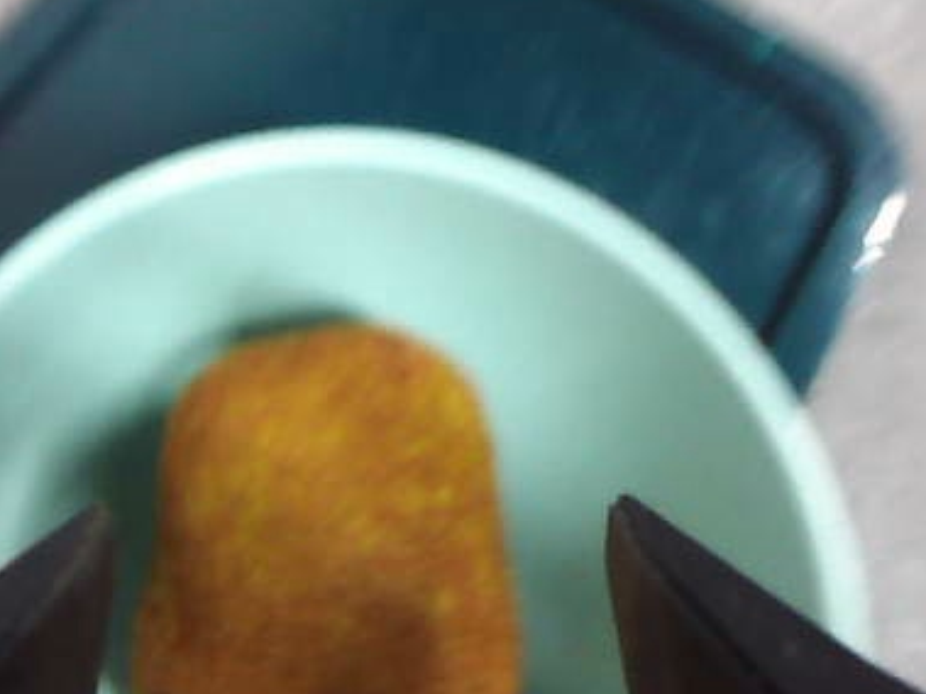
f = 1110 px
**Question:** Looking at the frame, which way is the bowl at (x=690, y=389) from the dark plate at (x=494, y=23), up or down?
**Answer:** down

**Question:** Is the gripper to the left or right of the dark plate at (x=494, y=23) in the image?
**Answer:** left

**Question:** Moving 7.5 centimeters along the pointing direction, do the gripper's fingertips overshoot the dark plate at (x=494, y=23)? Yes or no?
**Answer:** no

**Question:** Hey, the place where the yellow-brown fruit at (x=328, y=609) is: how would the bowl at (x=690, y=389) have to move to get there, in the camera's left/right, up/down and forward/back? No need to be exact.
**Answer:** 5 centimeters to the left, 3 centimeters down, 1 centimeter back

